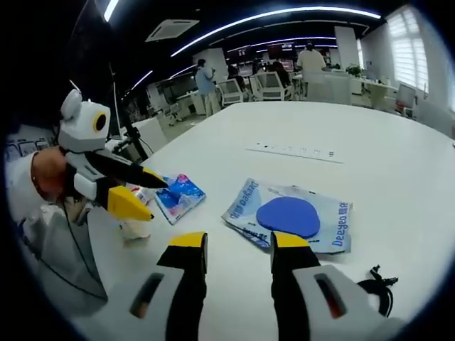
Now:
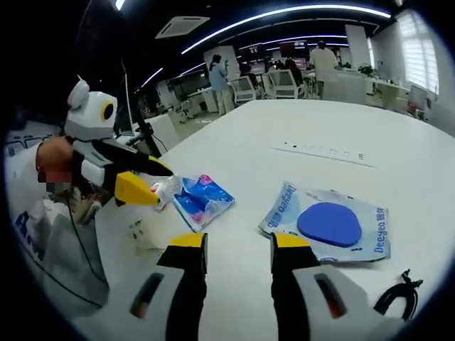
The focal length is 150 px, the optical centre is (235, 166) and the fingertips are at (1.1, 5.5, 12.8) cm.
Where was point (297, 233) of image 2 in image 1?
[256, 224]
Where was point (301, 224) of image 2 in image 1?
[260, 216]
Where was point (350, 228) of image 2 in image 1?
[308, 221]
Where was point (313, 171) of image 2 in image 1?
[280, 169]
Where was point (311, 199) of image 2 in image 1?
[272, 194]
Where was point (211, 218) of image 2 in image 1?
[185, 211]
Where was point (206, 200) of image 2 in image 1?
[179, 195]
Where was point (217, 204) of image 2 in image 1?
[189, 198]
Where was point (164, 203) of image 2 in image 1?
[147, 200]
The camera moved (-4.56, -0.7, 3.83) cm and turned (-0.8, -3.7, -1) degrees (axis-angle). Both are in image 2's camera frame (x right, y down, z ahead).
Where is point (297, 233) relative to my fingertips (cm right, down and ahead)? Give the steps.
Same point in image 1: (256, 224)
Lens distortion: too large to triangulate
Estimated depth ≈ 19.5 cm
Right of the camera ≈ 9.4 cm
Down from the camera ≈ 10.1 cm
From the fingertips = (right, down, depth) - fingertips = (9.4, 10.1, 19.5) - (1.1, 5.5, 12.8) = (8.3, 4.6, 6.7) cm
Between the fingers? no
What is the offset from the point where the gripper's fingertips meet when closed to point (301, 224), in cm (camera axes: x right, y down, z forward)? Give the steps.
Same point in image 1: (260, 216)
Lens distortion: too large to triangulate
Estimated depth ≈ 20.2 cm
Right of the camera ≈ 10.1 cm
Down from the camera ≈ 8.9 cm
From the fingertips = (right, down, depth) - fingertips = (10.1, 8.9, 20.2) - (1.1, 5.5, 12.8) = (9.0, 3.4, 7.4) cm
Between the fingers? no
